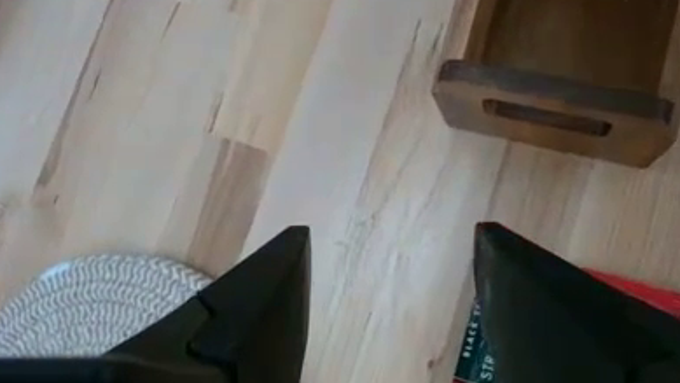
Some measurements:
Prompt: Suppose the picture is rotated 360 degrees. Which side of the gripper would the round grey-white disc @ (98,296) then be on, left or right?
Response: left

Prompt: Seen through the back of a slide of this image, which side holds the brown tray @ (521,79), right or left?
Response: left

